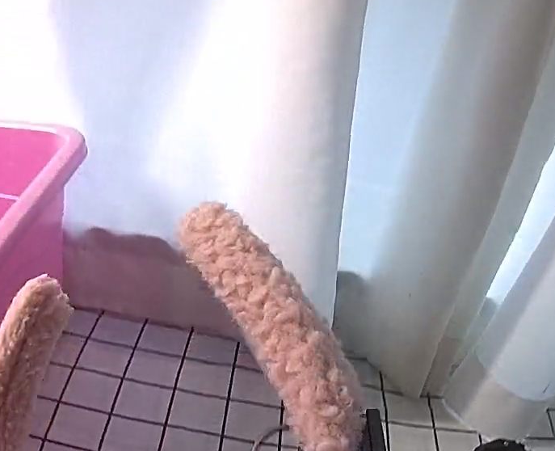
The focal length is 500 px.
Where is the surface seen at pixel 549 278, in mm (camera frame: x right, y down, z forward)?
(201, 35, 327)

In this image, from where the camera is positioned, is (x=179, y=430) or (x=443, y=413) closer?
(x=179, y=430)

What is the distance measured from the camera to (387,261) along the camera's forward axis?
409 millimetres

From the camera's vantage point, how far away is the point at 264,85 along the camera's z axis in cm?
29.7

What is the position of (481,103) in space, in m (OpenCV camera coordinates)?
(0.126, -0.081, 0.290)

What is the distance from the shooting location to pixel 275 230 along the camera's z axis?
324 mm

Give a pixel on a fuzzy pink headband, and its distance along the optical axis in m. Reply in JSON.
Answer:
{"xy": [277, 318], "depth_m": 0.110}

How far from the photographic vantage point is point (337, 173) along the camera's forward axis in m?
0.290

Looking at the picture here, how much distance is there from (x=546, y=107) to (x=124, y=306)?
0.410m

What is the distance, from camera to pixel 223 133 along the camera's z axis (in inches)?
15.50

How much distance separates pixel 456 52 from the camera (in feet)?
1.007

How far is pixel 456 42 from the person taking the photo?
0.306m

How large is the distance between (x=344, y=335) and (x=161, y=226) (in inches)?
8.04

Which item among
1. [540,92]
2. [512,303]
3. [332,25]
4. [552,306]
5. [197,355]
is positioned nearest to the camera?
[332,25]

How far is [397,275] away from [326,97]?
7.35 inches

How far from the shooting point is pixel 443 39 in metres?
0.326

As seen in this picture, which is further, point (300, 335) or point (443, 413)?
point (443, 413)

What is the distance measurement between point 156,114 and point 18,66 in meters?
0.125
